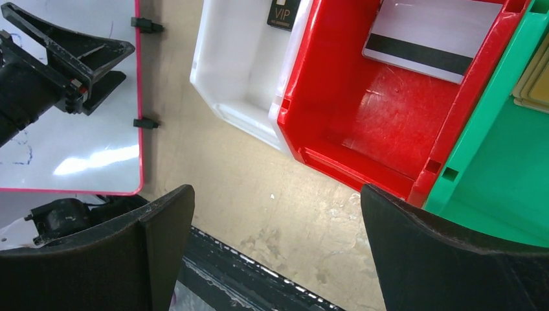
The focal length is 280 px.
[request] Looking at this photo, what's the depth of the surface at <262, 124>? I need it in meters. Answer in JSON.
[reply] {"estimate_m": 0.288}
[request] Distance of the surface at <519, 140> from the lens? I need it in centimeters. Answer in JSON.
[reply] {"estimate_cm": 19.8}
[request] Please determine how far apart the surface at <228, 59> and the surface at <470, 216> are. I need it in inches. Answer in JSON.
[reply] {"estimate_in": 10.6}
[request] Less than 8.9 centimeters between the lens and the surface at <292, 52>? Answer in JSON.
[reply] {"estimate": false}
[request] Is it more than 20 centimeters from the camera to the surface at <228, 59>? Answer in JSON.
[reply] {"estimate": true}
